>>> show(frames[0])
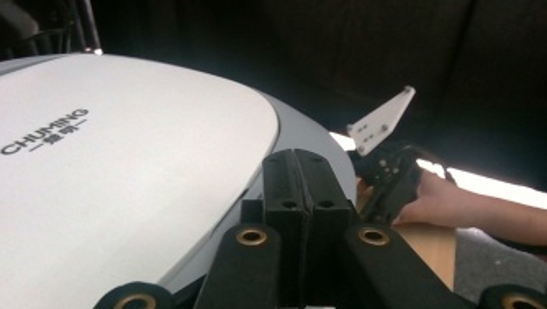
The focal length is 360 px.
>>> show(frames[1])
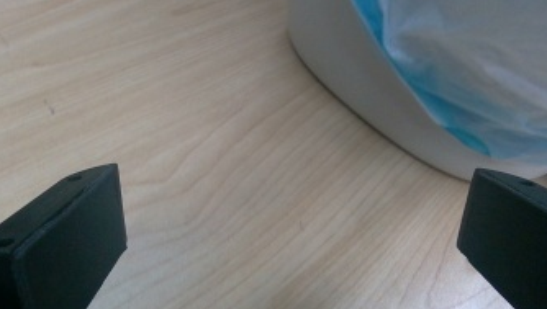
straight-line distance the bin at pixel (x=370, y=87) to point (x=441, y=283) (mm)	94
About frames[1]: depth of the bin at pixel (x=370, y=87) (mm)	174
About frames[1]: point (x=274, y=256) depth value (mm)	150
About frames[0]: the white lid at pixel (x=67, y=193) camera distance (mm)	108
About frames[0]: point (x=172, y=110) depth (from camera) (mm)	159
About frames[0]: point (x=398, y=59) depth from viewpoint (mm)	1168
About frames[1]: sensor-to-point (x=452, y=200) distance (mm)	175
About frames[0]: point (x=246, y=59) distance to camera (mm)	1417
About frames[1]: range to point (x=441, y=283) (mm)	151
